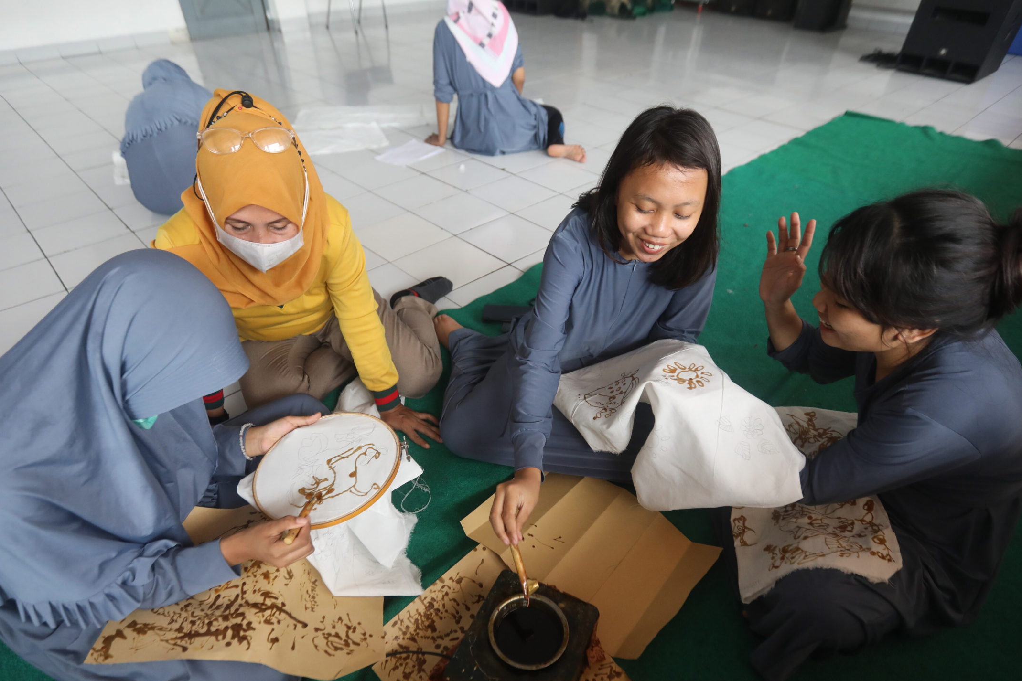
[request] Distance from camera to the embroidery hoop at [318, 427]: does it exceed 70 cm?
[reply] yes
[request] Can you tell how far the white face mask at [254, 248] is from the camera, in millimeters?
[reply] 1147 mm
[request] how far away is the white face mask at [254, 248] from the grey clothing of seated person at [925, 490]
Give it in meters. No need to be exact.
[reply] 1.13 m
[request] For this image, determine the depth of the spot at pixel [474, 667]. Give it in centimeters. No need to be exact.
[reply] 95 cm
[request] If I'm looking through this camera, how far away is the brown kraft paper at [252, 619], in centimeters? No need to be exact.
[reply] 104 cm
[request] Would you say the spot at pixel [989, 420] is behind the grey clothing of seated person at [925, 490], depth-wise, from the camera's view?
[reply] no
